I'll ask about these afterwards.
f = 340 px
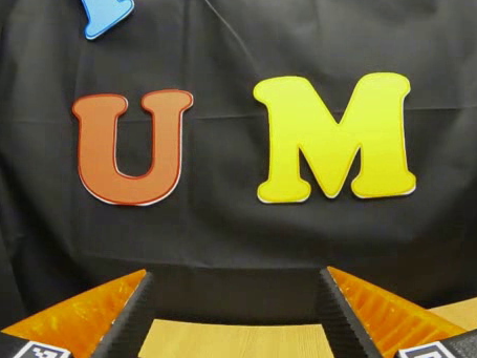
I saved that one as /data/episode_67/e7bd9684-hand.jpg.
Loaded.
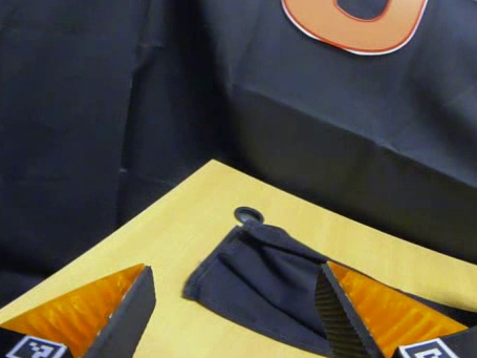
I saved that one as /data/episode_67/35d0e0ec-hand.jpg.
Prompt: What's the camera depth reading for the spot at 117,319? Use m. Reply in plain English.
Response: I'd estimate 0.10 m.

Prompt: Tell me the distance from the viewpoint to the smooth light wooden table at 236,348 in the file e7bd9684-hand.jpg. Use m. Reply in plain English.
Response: About 0.59 m from the camera.

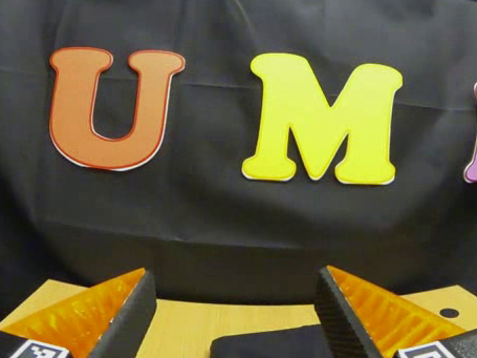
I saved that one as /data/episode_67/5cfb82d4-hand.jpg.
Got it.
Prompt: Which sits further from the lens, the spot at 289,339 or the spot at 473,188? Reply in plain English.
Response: The spot at 473,188 is deeper.

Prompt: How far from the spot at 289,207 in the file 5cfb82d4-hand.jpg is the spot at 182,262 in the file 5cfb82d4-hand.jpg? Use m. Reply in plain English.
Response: My estimate is 0.26 m.

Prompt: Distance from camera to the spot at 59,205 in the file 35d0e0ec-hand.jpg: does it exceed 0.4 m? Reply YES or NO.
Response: YES.

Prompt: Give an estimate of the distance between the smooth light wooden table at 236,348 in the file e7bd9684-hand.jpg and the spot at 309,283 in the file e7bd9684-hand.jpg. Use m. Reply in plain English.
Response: approx 0.21 m

